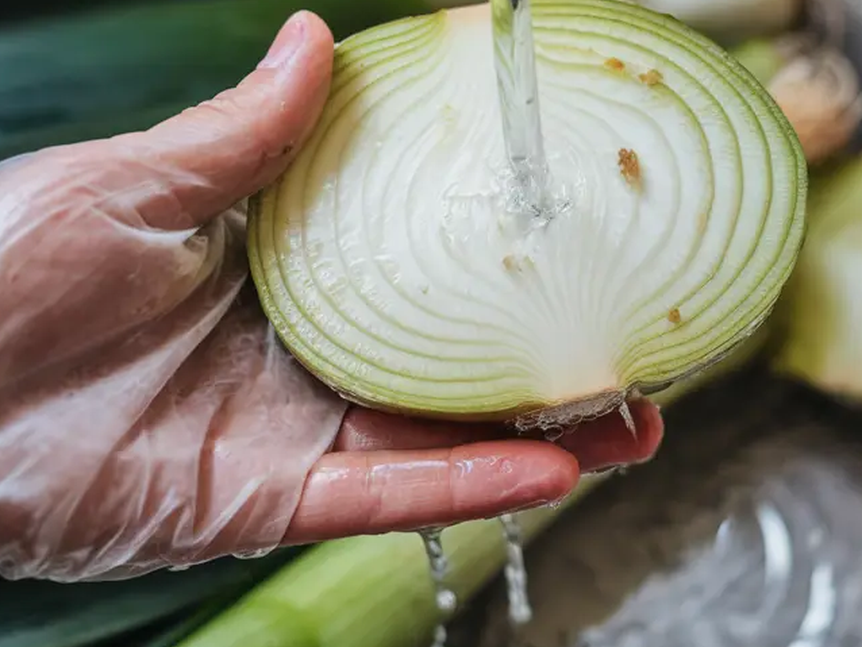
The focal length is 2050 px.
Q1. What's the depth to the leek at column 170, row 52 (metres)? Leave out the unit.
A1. 0.512

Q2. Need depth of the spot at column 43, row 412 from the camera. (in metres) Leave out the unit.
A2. 0.397

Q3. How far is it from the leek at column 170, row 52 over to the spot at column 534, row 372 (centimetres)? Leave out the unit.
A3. 16.6

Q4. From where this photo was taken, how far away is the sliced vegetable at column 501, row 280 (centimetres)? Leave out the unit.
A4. 39.7

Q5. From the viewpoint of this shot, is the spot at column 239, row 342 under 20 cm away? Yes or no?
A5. no

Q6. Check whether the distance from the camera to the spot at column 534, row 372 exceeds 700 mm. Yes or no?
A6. no

